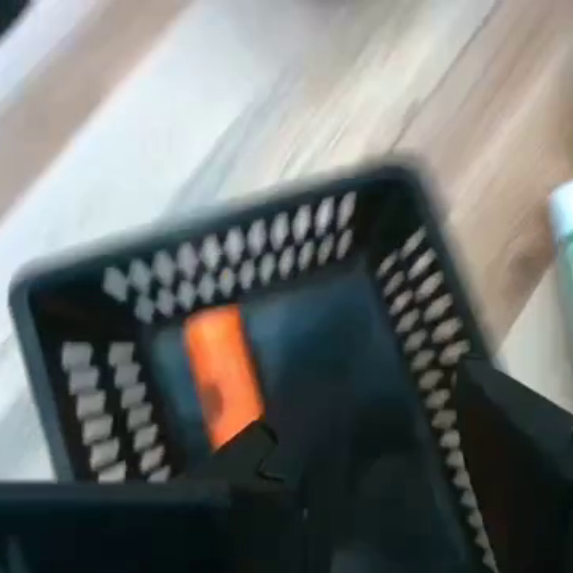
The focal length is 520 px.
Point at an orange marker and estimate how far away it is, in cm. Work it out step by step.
Pixel: (215, 335)
Endpoints: (196, 383), (253, 368)
Span in the image = sqrt((253 - 196)**2 + (383 - 368)**2) = 59 px
Actual span ~ 1.9 cm
Distance from the camera = focal length * actual span / span in the image = 520 * 1.9 / 59 = 16.7 cm
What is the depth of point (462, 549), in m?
0.178
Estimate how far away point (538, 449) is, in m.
0.069
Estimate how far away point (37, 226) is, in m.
0.183
